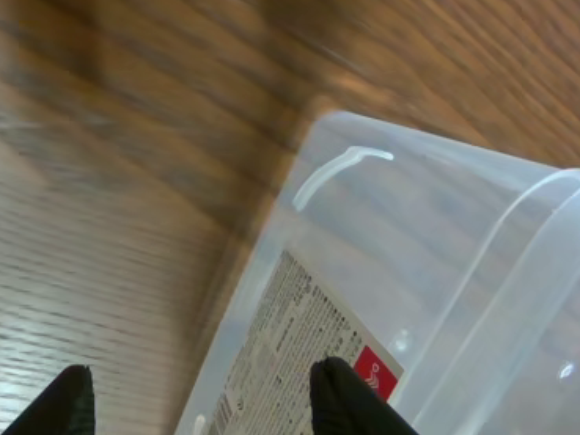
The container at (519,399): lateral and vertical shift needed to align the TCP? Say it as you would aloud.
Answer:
right: six inches and down: five inches
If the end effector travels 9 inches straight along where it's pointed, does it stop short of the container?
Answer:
nope
